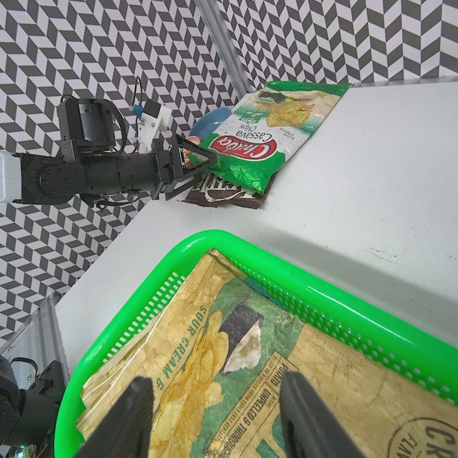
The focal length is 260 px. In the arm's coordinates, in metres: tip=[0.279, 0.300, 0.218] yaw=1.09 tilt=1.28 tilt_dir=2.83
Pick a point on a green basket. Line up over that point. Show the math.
Green basket: pixel (326, 308)
Going straight down, the gripper lands at: (319, 456)
Error right in the image ≈ 0.045 m
Error up in the image ≈ 0.075 m
Image right, in the arm's axes = (cos(yaw), sin(yaw)) = (cos(1.09), sin(1.09)) = (0.462, 0.887)
Image up, in the arm's axes = (-sin(yaw), cos(yaw)) = (-0.887, 0.462)
Move = error right · image right + error up · image up = 0.045 · (0.462, 0.887) + 0.075 · (-0.887, 0.462) = (-0.046, 0.075) m
Target = tip + move = (0.279, 0.300) + (-0.046, 0.075) = (0.233, 0.375) m
Length of the move = √((-0.046)² + 0.075²) = 0.088 m
Already lined up (within 0.02 m)? 0.088 ≥ 0.02, so no
